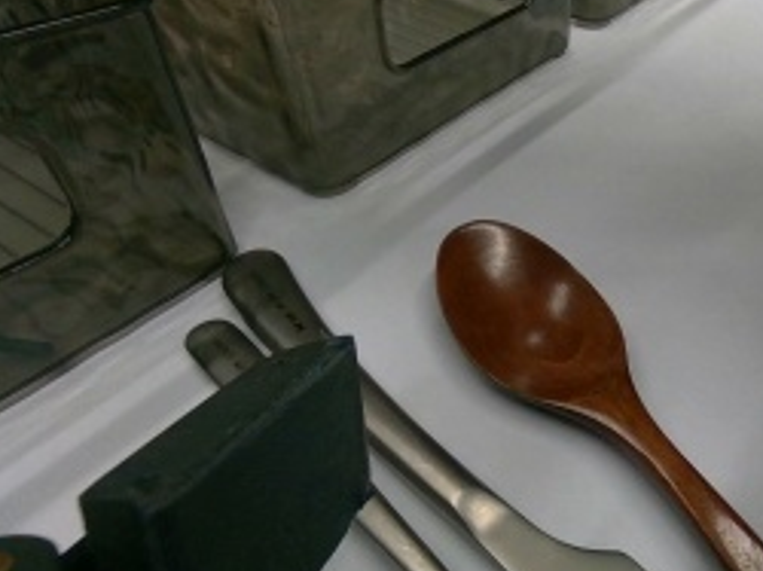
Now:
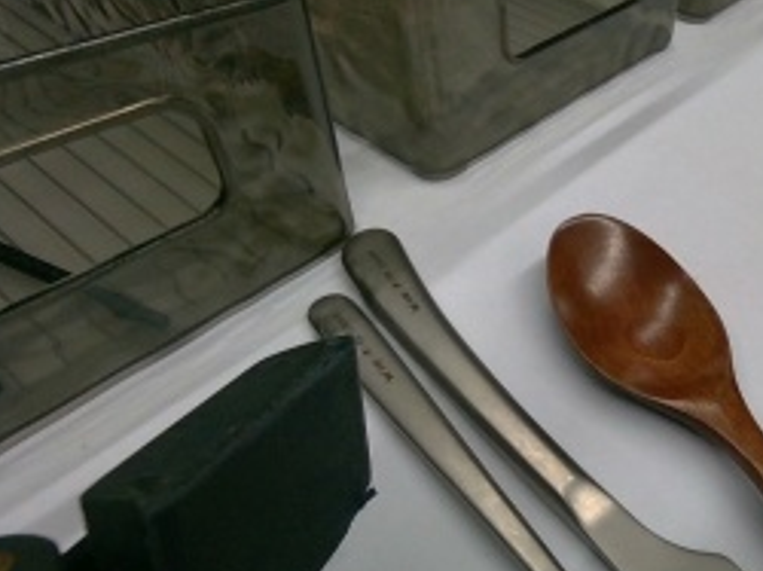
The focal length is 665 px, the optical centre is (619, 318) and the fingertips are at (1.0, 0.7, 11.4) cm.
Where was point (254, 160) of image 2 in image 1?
[113, 183]
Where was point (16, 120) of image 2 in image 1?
out of view
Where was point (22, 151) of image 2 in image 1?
out of view
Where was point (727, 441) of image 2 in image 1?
[623, 437]
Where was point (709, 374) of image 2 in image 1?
[604, 372]
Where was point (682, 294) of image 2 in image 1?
[574, 294]
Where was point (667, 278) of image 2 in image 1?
[560, 280]
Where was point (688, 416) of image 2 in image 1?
[583, 416]
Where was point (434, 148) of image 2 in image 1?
[321, 164]
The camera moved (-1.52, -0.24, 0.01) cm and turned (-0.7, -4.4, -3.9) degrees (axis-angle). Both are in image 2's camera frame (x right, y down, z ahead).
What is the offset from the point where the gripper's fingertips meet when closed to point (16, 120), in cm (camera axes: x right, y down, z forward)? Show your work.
Match in image 1: out of view, so can't triangulate
Depth by eye ~ 12.3 cm
Right of the camera ~ -11.3 cm
Down from the camera ~ -3.7 cm
From the fingertips = (right, down, depth) - fingertips = (-11.3, -3.7, 12.3) - (1.0, 0.7, 11.4) = (-12.3, -4.4, 0.9) cm
Between the fingers? no
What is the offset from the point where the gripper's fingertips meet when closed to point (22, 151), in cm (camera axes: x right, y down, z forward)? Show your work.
Match in image 1: out of view, so can't triangulate
Depth by eye ~ 12.5 cm
Right of the camera = (x - centre x) * depth / focal length = (22 - 619) * 12.5 / 665 = -11.2 cm
Down from the camera = (y - centre y) * depth / focal length = (151 - 318) * 12.5 / 665 = -3.1 cm
From the fingertips = (right, down, depth) - fingertips = (-11.2, -3.1, 12.5) - (1.0, 0.7, 11.4) = (-12.2, -3.8, 1.1) cm
Between the fingers? no
